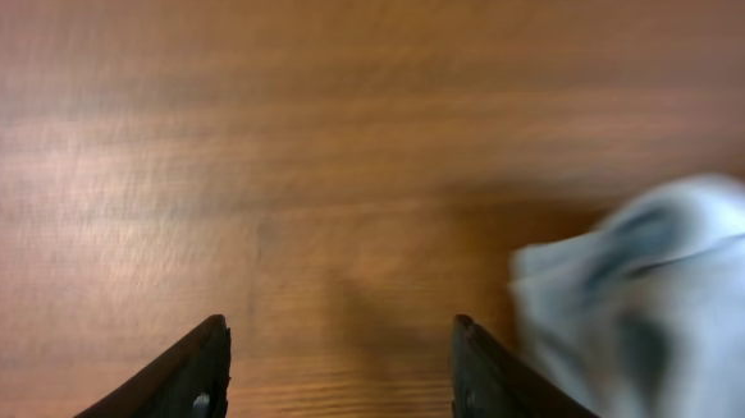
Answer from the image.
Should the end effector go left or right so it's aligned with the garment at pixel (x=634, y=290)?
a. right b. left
a. right
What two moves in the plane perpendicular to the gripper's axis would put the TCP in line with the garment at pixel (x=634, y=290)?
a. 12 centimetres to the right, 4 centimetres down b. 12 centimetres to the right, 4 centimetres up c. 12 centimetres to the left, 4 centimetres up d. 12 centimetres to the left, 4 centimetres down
a. 12 centimetres to the right, 4 centimetres down
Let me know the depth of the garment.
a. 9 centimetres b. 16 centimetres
b. 16 centimetres
